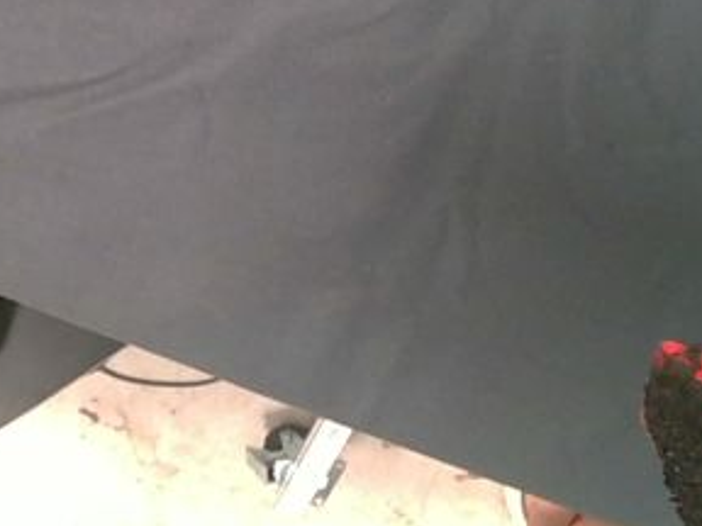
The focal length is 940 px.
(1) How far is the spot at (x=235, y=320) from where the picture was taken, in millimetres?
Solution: 316 mm.
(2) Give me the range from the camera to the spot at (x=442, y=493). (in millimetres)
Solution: 1541 mm.
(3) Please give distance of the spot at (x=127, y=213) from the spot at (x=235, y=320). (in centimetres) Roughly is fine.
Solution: 5 cm.
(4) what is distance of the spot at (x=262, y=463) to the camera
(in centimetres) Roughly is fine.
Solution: 140 cm.
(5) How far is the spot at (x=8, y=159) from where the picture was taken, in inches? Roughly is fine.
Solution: 11 in.
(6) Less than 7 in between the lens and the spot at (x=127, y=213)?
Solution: No.
